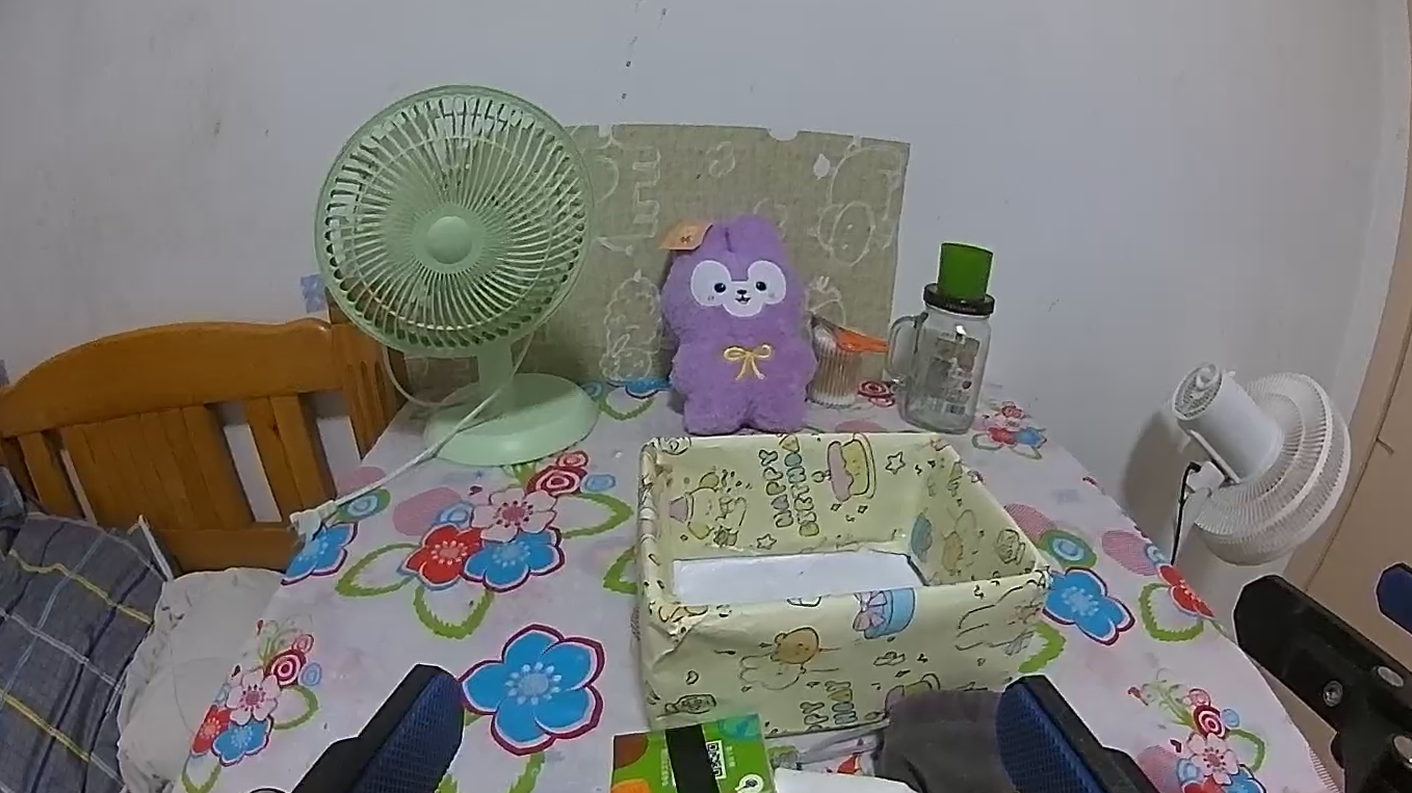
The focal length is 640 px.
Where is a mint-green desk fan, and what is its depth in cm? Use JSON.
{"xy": [453, 250], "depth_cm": 40.0}
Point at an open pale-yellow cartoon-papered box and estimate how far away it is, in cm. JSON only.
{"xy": [822, 656], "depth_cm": 27.2}
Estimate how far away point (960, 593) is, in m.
0.27
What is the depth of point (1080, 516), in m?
0.50
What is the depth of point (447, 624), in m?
0.37
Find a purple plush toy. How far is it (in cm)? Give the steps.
Position in the image: (741, 327)
Edges: (673, 334), (805, 319)
Apparent size = √((805 − 673)² + (334 − 319)²) = 133 px
Actual size ≈ 12.8 cm
Depth = focal length × actual size / apparent size = 640 × 12.8 / 133 = 61.6 cm
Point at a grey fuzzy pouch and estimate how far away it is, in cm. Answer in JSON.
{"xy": [937, 744], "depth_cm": 27.4}
